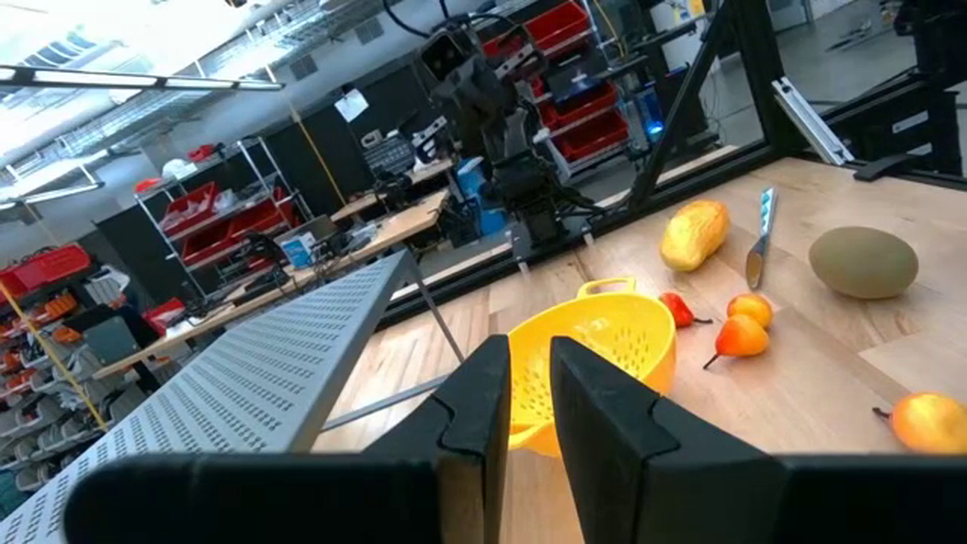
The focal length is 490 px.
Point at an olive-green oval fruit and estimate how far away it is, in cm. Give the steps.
Pixel: (865, 263)
Endpoints: (863, 227), (863, 298)
Span in pixels = 298 - 227 = 71 px
Physical span ~ 5.3 cm
Depth = focal length * physical span / span in pixels = 490 * 5.3 / 71 = 36.6 cm
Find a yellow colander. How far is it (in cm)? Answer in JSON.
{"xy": [620, 322], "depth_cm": 38.9}
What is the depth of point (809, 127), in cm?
63.2
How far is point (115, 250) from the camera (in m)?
4.735
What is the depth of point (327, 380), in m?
0.270
